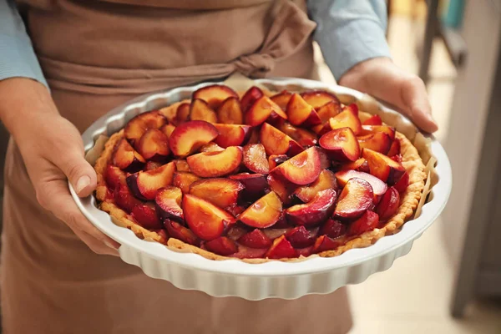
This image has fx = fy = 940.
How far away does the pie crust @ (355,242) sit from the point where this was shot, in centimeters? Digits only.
72.2
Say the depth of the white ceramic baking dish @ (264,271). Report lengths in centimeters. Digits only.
68.0
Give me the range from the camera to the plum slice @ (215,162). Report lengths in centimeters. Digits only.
77.5
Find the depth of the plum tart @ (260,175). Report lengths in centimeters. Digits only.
75.4
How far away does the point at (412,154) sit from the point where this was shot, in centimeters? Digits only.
83.4
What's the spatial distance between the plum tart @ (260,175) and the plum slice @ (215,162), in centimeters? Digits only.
4.4
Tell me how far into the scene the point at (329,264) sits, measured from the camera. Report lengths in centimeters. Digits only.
68.8
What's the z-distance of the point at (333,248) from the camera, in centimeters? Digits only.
72.7
